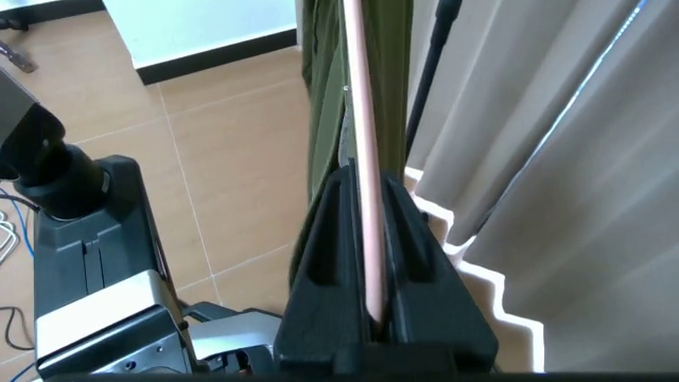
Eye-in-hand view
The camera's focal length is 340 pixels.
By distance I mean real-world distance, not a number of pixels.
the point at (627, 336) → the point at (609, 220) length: 11.7 inches
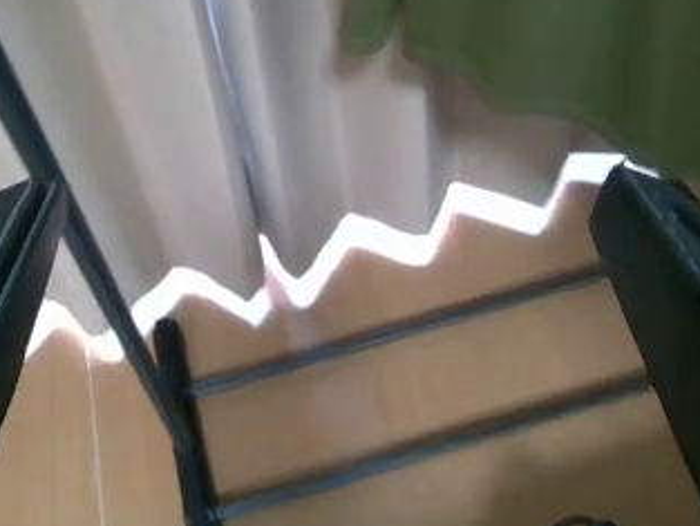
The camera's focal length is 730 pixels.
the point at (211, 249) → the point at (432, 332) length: 13.0 inches
